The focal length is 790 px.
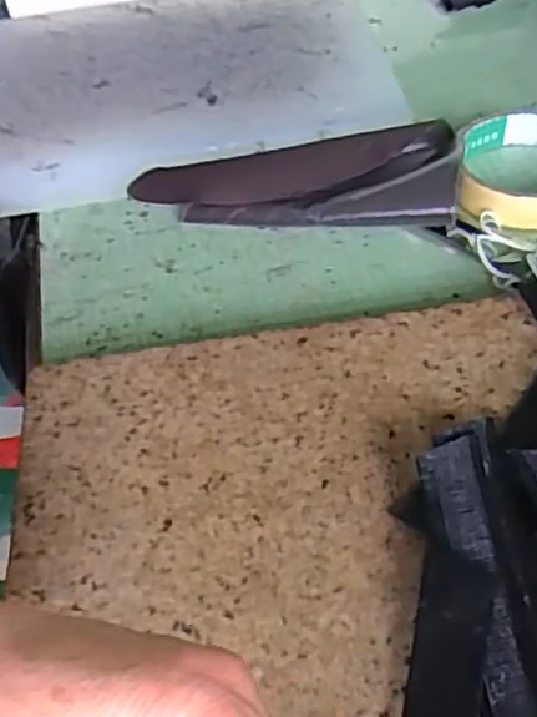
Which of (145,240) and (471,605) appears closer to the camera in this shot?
(471,605)

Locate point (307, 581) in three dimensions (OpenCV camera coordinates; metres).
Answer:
(0.013, 0.077, 0.271)

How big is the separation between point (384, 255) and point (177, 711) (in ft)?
1.02

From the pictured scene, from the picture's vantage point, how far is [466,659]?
23.7cm

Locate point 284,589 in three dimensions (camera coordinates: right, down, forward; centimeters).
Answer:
(0.6, 8.0, 27.1)

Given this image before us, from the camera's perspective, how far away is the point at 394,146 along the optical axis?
453 mm

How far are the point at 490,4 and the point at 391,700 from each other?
55.3cm

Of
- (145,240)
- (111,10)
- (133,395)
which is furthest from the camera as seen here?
(111,10)

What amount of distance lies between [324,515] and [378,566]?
0.03 metres

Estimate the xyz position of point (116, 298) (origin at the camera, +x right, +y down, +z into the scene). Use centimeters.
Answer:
(-7.8, -3.0, 41.3)

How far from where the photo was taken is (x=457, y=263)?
0.41m

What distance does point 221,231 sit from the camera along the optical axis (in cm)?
44.4

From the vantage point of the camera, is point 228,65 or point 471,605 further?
point 228,65

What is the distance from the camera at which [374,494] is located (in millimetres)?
294

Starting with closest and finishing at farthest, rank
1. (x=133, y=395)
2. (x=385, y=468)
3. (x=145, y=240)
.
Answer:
(x=385, y=468) < (x=133, y=395) < (x=145, y=240)

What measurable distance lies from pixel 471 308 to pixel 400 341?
3.7 centimetres

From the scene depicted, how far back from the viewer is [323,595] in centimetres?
26.7

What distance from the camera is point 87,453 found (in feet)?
1.05

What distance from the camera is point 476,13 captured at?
622mm

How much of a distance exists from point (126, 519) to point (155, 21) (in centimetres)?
40.3

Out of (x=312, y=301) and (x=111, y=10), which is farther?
(x=111, y=10)

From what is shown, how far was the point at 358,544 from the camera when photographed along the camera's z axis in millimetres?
280

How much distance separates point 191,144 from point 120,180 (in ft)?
0.15
